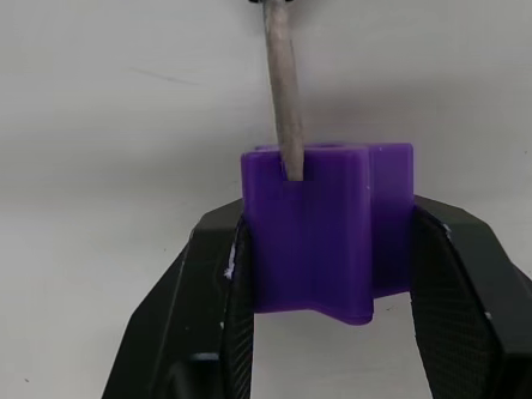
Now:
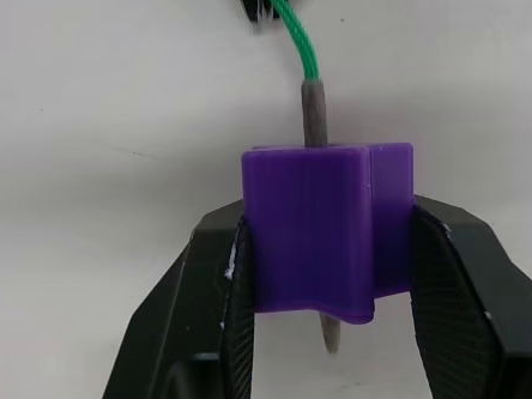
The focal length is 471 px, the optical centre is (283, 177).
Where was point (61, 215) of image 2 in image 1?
[96, 139]
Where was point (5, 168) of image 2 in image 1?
[42, 94]
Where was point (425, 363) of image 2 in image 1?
on the gripper
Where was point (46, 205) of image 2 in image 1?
[81, 130]
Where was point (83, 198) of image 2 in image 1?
[117, 123]
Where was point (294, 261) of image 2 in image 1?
moved
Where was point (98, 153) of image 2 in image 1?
[132, 80]
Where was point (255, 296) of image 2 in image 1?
on the gripper
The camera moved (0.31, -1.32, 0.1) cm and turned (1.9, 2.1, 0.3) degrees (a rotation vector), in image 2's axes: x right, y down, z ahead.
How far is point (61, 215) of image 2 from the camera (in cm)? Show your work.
In image 1: (96, 139)
Lens distortion: small
Without the rotation = (96, 139) rotated by (-1.9, -2.1, -0.3) degrees = (76, 155)
Disparity in y = 155 - 215 = -60 px
Pixels from centre = 155 - 177 = -22 px
Depth = (focal length * move down - pixels from centre * move ahead) / disparity = (471 * (-1.32) - (-22) * 0.1) / (-60) = (-621.72 - (-2.2)) / (-60) = -619.52 / (-60) = 10.3 cm
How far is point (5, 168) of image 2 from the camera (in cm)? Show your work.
In image 1: (42, 94)
Lens distortion: small
Without the rotation = (42, 94) rotated by (-1.9, -2.1, -0.3) degrees = (21, 110)
Disparity in y = 110 - 168 = -58 px
Pixels from centre = 110 - 177 = -67 px
Depth = (focal length * move down - pixels from centre * move ahead) / disparity = (471 * (-1.32) - (-67) * 0.1) / (-58) = (-621.72 - (-6.7)) / (-58) = -615.02 / (-58) = 10.6 cm
